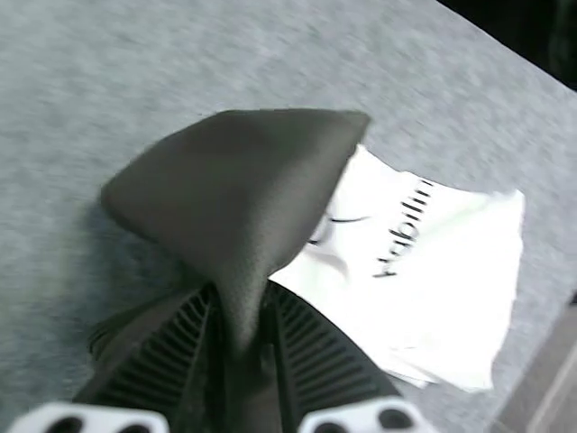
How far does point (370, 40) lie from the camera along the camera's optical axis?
33.5 centimetres

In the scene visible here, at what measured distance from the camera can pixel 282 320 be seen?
0.108 metres

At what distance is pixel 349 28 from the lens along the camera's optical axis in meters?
0.336

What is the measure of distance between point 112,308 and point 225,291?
0.210 metres

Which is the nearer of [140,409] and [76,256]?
[140,409]

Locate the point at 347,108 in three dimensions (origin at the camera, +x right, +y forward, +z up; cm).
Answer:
(4.2, 32.4, 8.6)

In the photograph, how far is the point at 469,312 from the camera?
11.52 inches

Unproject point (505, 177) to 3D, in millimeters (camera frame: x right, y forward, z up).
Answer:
(163, 317, 31)

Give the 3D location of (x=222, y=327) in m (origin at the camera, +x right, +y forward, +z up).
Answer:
(-0.021, 0.118, -0.032)

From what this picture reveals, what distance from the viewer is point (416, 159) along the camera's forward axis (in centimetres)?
31.9

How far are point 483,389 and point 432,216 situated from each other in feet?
0.422

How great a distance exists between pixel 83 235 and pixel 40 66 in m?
0.143

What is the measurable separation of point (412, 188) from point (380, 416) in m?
0.252

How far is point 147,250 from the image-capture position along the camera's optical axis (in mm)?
302

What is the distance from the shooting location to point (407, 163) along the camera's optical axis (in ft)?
1.044

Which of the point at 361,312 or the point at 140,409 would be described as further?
the point at 361,312

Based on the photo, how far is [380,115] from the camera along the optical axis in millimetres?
324

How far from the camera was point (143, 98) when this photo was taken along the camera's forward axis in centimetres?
32.1

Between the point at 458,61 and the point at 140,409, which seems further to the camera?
the point at 458,61

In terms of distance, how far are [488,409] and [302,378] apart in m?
0.263

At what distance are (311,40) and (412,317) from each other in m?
0.232
